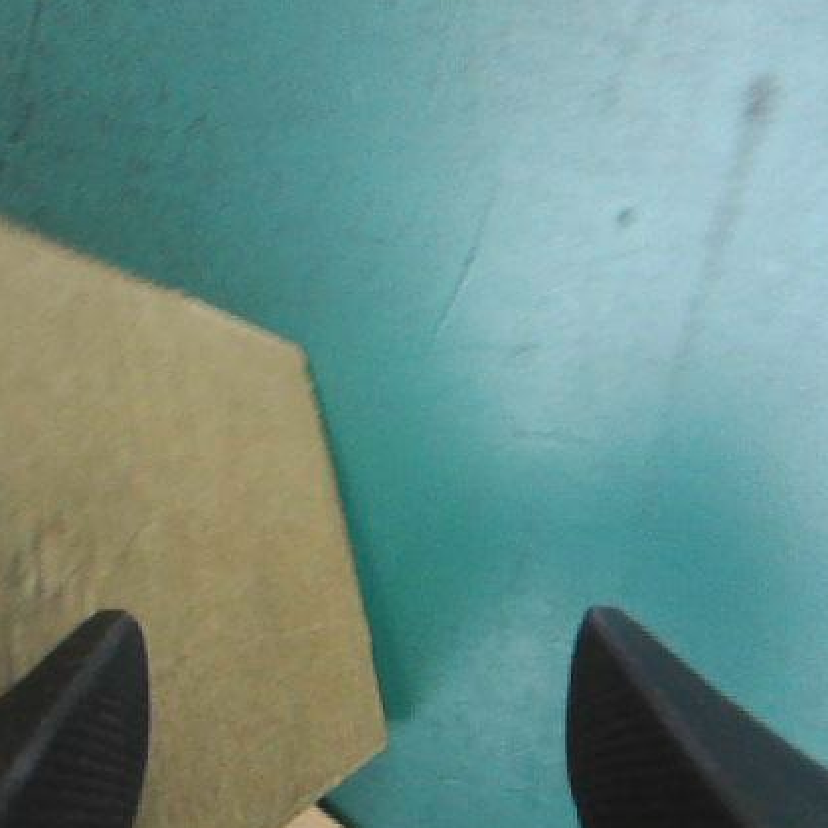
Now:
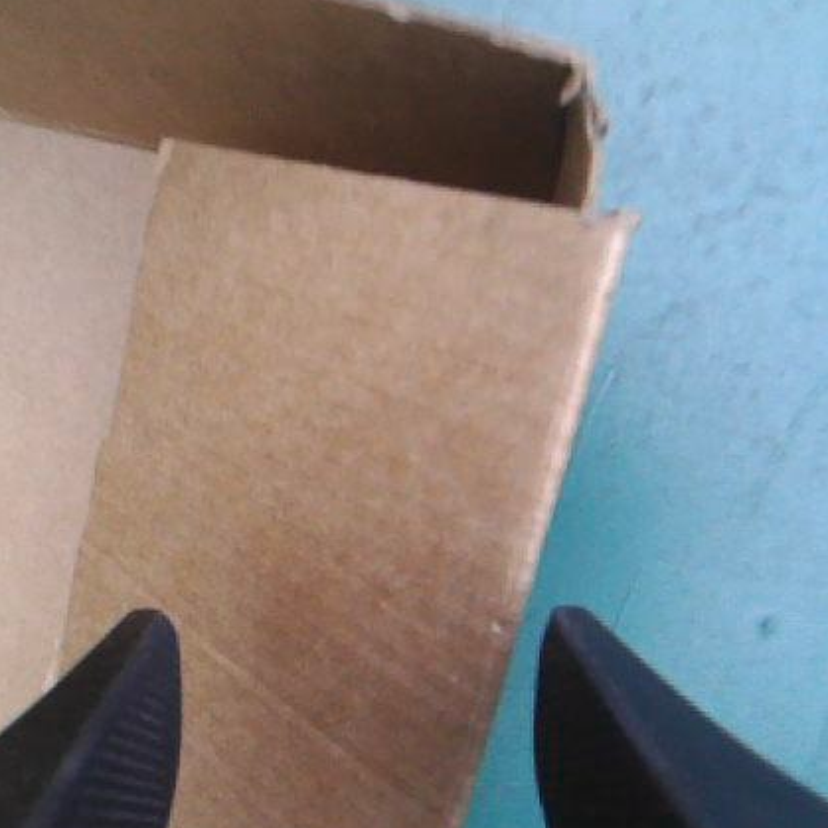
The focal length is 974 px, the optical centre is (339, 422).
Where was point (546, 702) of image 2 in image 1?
on the gripper
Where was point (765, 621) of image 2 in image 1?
[624, 214]
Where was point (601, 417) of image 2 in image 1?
[462, 34]
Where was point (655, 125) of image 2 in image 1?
out of view
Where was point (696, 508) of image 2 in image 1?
[554, 111]
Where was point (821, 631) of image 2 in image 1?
[679, 219]
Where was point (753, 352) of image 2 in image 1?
out of view
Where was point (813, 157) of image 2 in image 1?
out of view
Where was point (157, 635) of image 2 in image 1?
on the gripper
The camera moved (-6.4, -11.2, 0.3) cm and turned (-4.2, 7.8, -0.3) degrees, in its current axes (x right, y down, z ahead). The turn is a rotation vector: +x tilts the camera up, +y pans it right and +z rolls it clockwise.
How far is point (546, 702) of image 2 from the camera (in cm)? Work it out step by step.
Same point in image 1: it moves with the camera, so can't triangulate
Depth by eye ≈ 11.4 cm
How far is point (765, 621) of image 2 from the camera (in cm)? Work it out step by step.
Same point in image 1: (624, 214)
Lens distortion: small
Without the rotation = (624, 214) rotated by (4.2, -7.8, 0.3) degrees = (490, 147)
Parallax in y = 147 − 621 = -474 px
Pixels from centre = 147 − 422 = -275 px
Depth = (focal length × move down − pixels from centre × move ahead) / parallax = (974 × (-11.2) − (-275) × 0.3) / (-474) = (-10908.8 − (-82.5)) / (-474) = -10826.3 / (-474) = 22.8 cm
